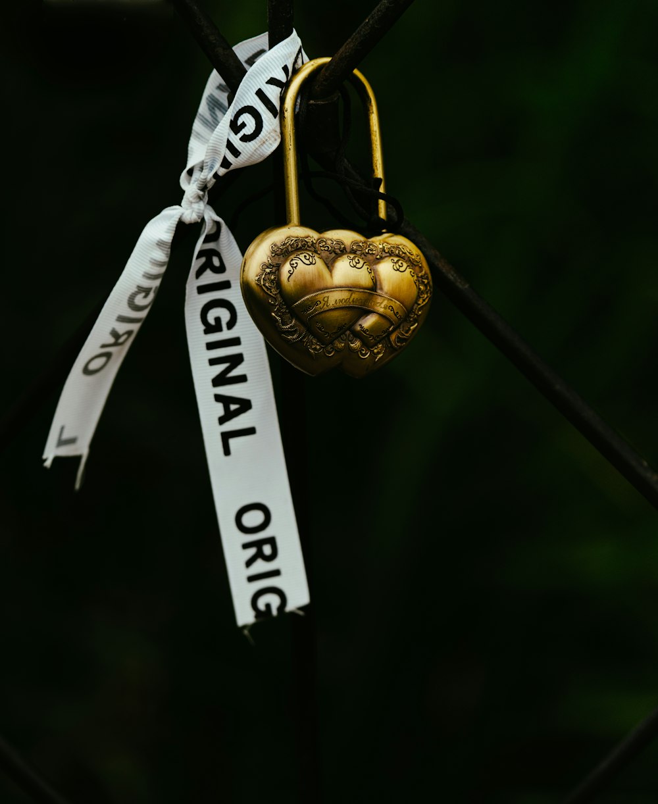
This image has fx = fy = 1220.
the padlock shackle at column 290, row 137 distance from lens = 294 mm.
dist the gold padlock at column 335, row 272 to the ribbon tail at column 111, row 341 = 66 mm.
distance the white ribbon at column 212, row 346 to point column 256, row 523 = 51 mm.
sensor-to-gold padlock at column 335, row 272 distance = 302 mm.
